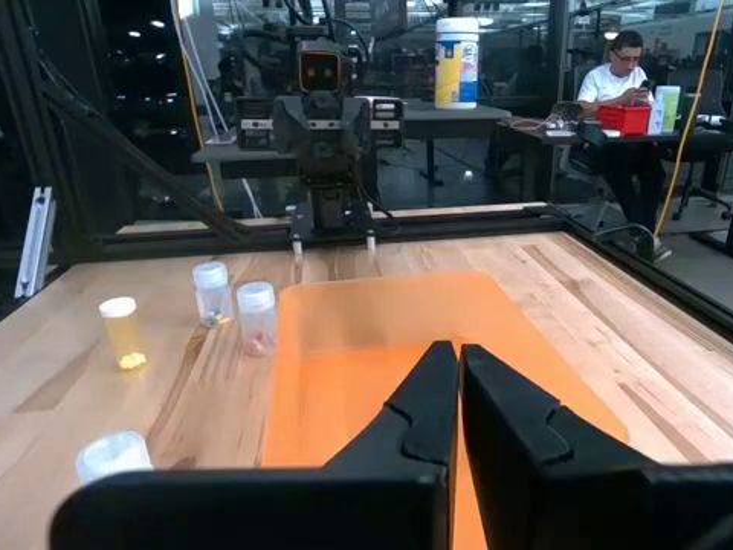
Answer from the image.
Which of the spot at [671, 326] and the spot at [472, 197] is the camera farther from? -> the spot at [472, 197]
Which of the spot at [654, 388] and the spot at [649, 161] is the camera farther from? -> the spot at [649, 161]
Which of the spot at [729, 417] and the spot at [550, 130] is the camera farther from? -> the spot at [550, 130]
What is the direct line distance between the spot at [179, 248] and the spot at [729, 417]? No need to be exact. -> 0.68 m
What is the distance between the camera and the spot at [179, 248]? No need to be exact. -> 0.73 m
